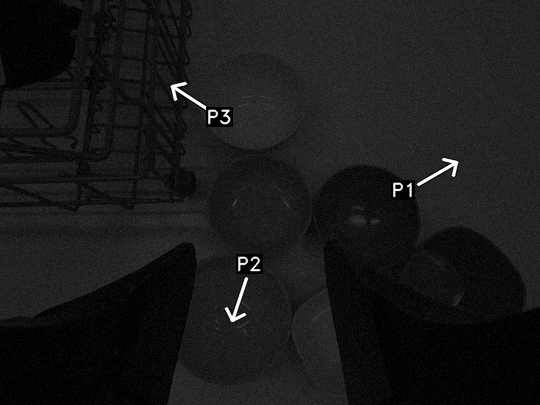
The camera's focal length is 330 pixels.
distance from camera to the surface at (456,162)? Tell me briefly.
Looks like 42.1 cm.
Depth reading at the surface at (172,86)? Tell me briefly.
Around 41.5 cm.
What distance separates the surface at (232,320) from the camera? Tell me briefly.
35.8 cm from the camera.
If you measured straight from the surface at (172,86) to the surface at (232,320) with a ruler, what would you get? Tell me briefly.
I get 29.1 cm.
